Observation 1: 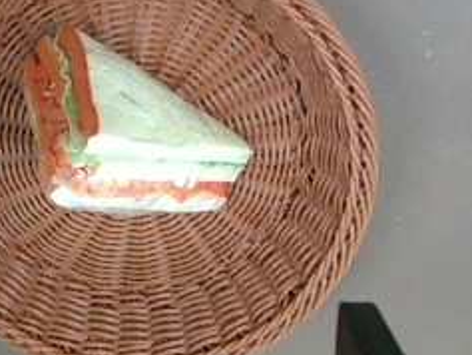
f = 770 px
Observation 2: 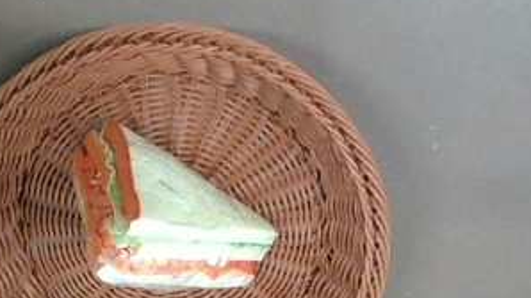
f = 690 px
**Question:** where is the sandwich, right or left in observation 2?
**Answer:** left

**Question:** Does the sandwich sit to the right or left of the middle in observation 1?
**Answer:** left

